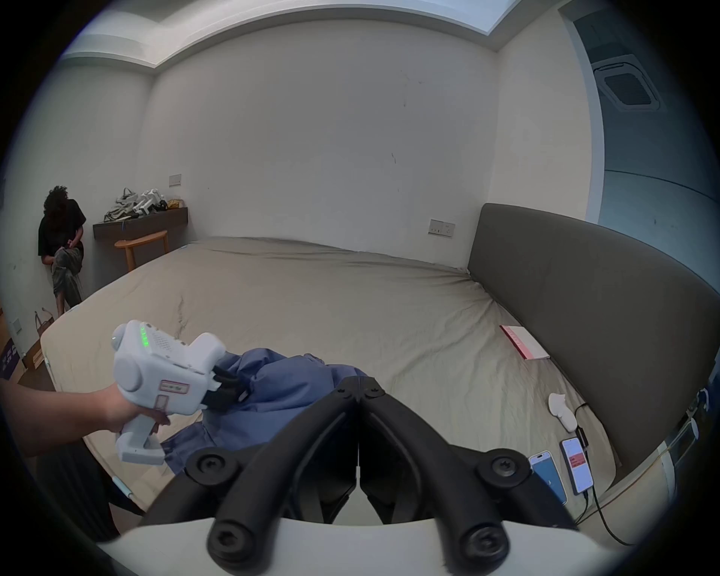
point x=528, y=307 distance from viewpoint: 0.734 m.
camera depth of point x=478, y=424: 0.356 m.
Distance (point x=397, y=396, point x=523, y=161): 1.301 m.
camera depth of point x=523, y=161: 0.801 m.
dist point x=257, y=119 to point x=381, y=150: 0.906 m.
point x=397, y=396 camera distance: 0.424 m.
est. distance point x=234, y=185 to point x=528, y=307: 1.911 m.
